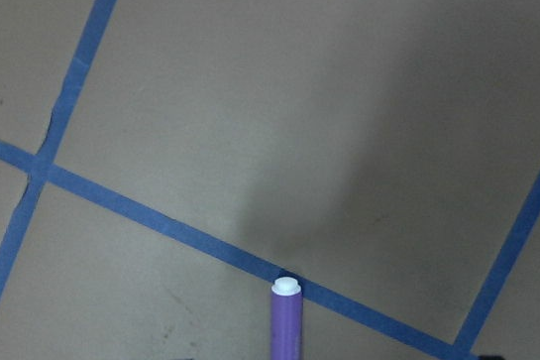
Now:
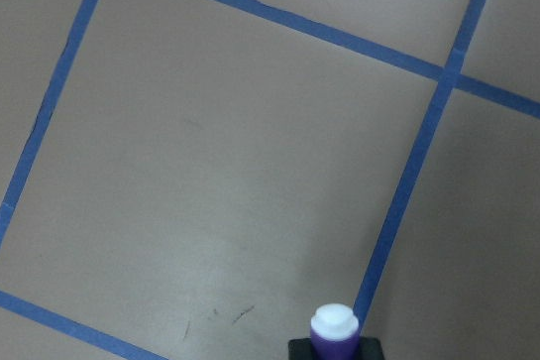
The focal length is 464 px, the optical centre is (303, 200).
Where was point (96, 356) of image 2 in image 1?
[189, 261]
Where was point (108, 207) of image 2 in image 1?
[210, 73]
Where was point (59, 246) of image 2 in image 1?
[145, 121]
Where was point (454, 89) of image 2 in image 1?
out of view
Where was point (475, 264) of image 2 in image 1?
out of view
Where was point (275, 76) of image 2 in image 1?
out of view
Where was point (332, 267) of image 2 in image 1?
[496, 170]
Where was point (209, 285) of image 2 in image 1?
[337, 182]
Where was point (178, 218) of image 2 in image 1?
[303, 94]
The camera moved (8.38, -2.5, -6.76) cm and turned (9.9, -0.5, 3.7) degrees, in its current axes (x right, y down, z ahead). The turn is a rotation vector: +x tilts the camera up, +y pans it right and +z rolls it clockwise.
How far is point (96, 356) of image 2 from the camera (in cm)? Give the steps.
Match in image 1: (189, 261)
Lens distortion: small
With the camera's turn undone = (189, 261) rotated by (-9.9, 0.5, -3.7) degrees = (196, 353)
Disparity in x = 196 - 96 = 100 px
Pixels from centre = 196 - 303 = -107 px
Depth = (focal length · move right - pixels from centre · move ahead) / disparity = (464 · 8.38 - (-107) · (-6.76)) / 100 = (3888.32 - 723.32) / 100 = 3165 / 100 = 31.6 cm
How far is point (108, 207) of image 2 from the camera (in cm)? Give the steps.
Match in image 1: (210, 73)
Lens distortion: small
With the camera's turn undone = (210, 73) rotated by (-9.9, 0.5, -3.7) degrees = (212, 162)
Disparity in x = 212 - 108 = 104 px
Pixels from centre = 212 - 303 = -91 px
Depth = (focal length · move right - pixels from centre · move ahead) / disparity = (464 · 8.38 - (-91) · (-6.76)) / 104 = (3888.32 - 615.16) / 104 = 3273.16 / 104 = 31.5 cm
